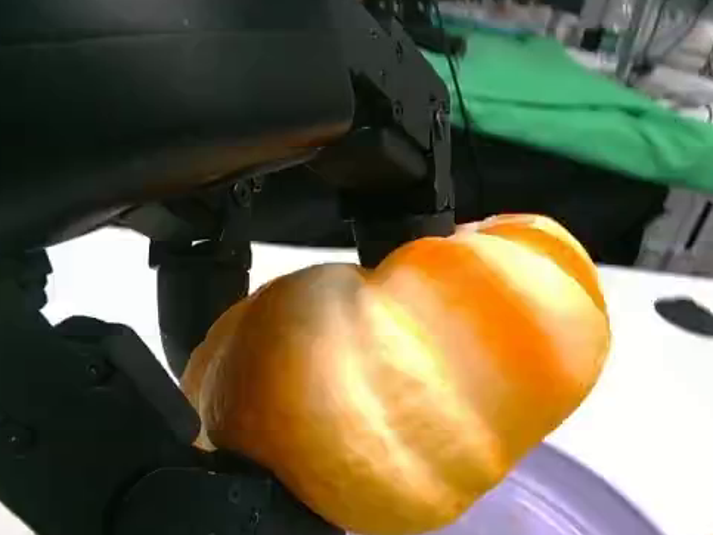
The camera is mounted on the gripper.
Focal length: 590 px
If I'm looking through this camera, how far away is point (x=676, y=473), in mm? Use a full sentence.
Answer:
The estimated depth of point (x=676, y=473) from the camera is 306 millimetres.
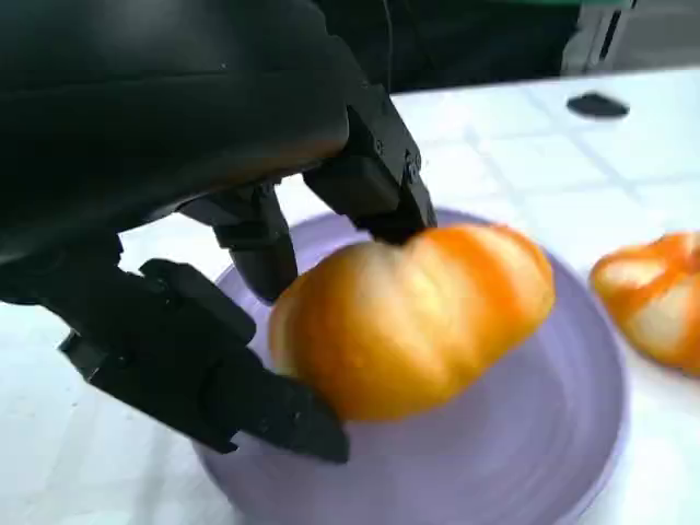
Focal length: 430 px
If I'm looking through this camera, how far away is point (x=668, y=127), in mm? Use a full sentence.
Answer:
The estimated depth of point (x=668, y=127) from the camera is 399 millimetres.
